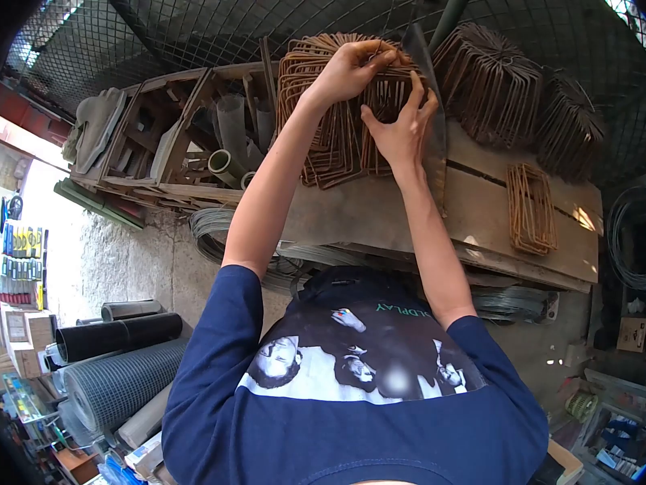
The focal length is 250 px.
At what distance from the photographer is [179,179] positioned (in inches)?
34.77

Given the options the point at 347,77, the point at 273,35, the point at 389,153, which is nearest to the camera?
the point at 347,77

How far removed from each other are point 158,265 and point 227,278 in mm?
1794

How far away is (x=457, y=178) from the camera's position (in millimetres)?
477

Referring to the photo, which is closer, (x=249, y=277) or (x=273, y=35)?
(x=249, y=277)

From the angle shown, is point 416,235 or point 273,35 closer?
point 416,235

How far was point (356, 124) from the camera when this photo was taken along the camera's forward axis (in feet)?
1.267

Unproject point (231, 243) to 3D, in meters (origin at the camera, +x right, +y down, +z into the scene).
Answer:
(-0.116, 0.002, 0.300)

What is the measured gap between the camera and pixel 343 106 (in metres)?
0.370

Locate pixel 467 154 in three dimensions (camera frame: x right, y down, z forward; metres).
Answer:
(0.337, -0.209, 0.486)

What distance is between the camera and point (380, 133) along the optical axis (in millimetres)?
326

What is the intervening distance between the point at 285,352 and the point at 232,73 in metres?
1.079

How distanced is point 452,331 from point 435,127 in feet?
1.398

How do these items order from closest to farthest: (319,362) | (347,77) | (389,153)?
1. (319,362)
2. (347,77)
3. (389,153)

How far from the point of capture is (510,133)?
408 mm

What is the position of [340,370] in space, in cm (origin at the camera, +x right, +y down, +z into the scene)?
(1.5, 12.3, 21.8)

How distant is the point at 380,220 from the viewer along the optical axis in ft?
1.519

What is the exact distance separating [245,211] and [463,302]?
33.9 cm

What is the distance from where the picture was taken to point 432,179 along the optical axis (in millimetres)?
465

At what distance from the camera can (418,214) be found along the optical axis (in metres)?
0.333

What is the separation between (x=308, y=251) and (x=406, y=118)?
1.942 ft

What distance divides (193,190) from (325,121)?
1.874 ft

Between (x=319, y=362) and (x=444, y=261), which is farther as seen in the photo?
(x=444, y=261)
